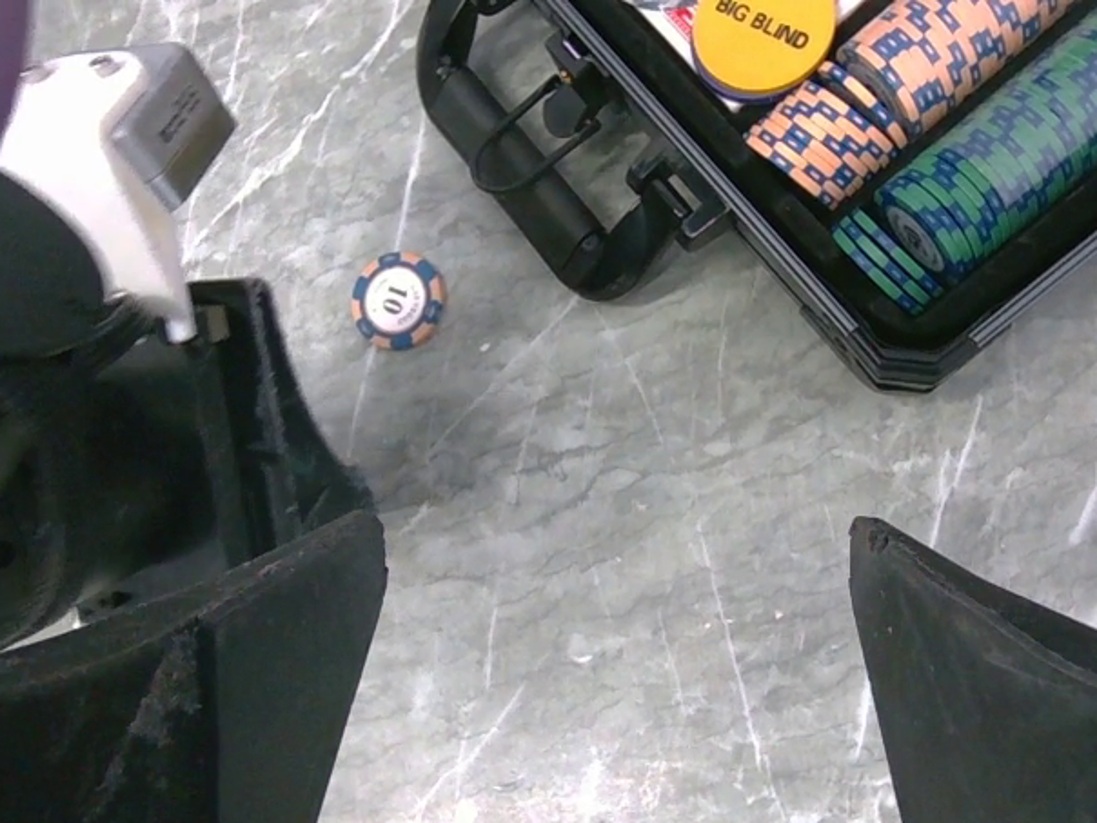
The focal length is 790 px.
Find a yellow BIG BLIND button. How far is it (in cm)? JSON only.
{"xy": [760, 37], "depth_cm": 26.4}
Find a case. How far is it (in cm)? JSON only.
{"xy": [711, 189], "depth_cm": 25.1}
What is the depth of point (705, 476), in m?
0.29
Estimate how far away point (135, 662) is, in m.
0.08
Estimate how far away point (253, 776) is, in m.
0.10
